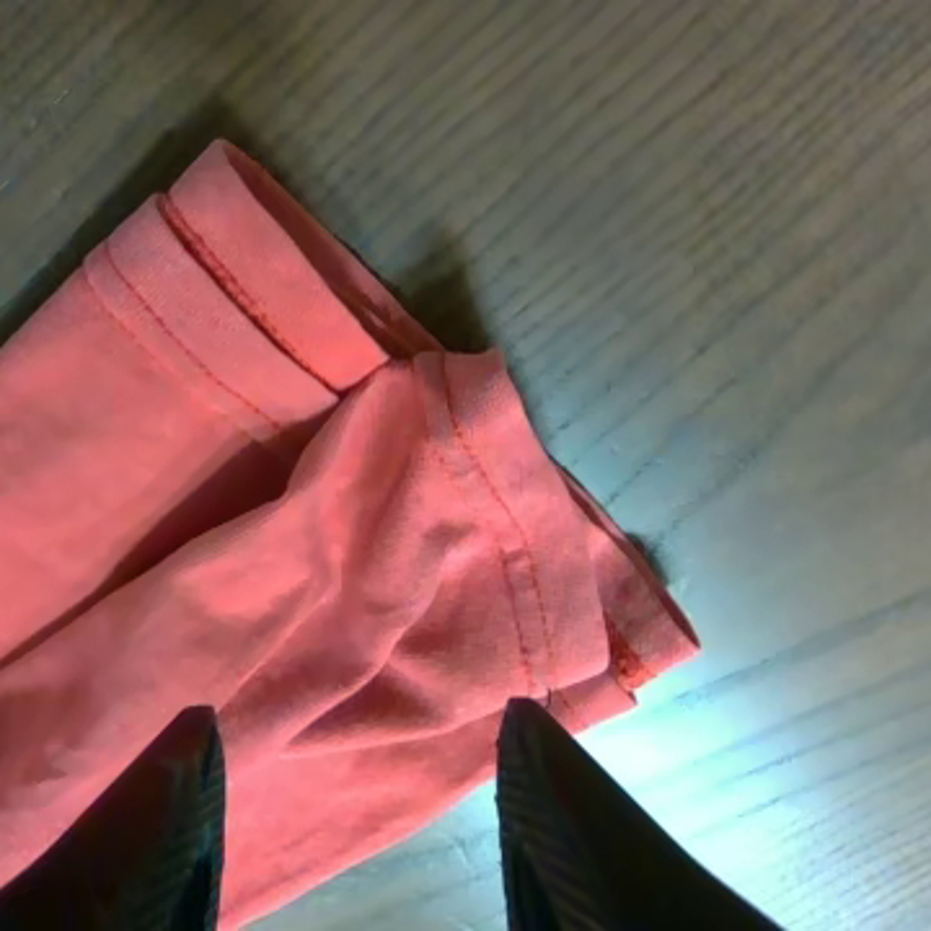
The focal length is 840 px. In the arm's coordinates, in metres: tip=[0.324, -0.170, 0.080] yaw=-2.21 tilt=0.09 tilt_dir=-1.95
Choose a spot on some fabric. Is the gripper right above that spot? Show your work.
Fabric: pixel (234, 508)
Where the gripper would land: (323, 486)
Offset right in the picture ≈ -0.019 m
Offset up in the picture ≈ -0.012 m
Picture right, in the arm's axes = (cos(yaw), sin(yaw)) = (cos(-2.21), sin(-2.21)) = (-0.597, -0.803)
Picture up, in the arm's axes = (-sin(yaw), cos(yaw)) = (0.803, -0.597)
Move = offset right × picture right + offset up × picture up = -0.019 × (-0.597, -0.803) + (-0.012) × (0.803, -0.597) = (0.002, 0.022) m
Target = tip + move = (0.324, -0.170) + (0.002, 0.022) = (0.326, -0.148) m
Distance to move = √(0.002² + 0.022²) = 0.022 m
Lined up (within 0.02 m)? 0.022 ≥ 0.02, so no
